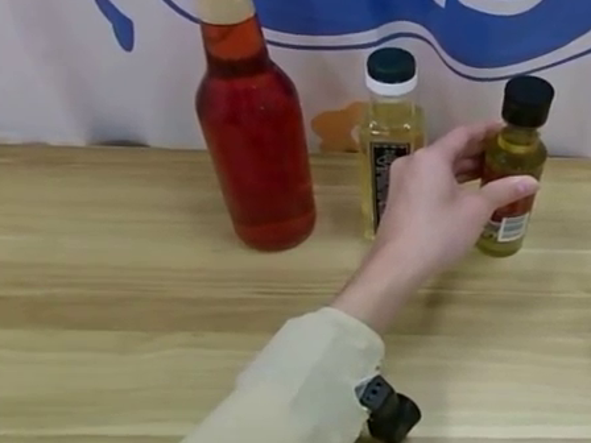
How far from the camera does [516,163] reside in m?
0.436

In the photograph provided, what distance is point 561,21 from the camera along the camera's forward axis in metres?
0.449

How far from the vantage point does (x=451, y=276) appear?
1.694 feet

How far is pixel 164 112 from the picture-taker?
0.615 m

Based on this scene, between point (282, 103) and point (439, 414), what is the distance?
0.264 metres

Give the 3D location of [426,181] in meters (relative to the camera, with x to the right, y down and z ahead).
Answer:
(0.084, -0.028, 0.405)

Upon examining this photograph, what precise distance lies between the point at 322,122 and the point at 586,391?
1.130 ft

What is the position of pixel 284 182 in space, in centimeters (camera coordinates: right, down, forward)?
(-0.7, -3.4, 49.7)

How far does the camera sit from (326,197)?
60.0 centimetres

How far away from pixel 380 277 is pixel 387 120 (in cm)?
12.5

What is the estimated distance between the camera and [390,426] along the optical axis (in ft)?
1.296

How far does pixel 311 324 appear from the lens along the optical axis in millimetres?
386

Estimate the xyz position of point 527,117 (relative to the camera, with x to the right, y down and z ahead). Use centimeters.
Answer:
(15.5, -7.8, 40.5)

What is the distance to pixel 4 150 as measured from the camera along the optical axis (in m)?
0.685

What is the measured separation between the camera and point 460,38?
18.63 inches

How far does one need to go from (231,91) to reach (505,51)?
216 mm
